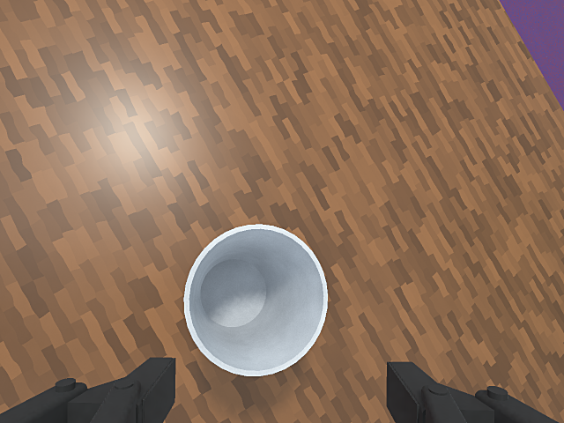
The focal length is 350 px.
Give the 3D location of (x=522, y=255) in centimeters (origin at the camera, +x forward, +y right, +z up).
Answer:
(41.9, 28.8, -5.2)

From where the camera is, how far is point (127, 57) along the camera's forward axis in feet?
1.05

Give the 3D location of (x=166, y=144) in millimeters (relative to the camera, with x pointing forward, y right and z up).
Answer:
(316, -105, 61)

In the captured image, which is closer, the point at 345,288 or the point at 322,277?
the point at 322,277

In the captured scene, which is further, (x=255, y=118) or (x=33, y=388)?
(x=255, y=118)

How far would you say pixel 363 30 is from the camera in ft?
1.35

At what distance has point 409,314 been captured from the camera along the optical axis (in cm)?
35.8

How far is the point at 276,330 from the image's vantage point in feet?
0.86

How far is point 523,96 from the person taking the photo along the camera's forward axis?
0.47 m

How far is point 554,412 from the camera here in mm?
389

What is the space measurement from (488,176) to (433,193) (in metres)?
0.09

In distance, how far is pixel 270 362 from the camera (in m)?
0.22

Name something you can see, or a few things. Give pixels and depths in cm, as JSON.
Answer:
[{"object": "cup", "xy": [256, 300], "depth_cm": 31.0}]

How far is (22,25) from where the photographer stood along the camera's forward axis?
298 millimetres

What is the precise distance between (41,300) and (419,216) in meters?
0.36

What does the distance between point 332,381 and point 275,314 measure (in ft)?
0.32

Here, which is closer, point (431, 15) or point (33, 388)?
point (33, 388)

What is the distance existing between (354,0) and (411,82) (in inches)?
4.65
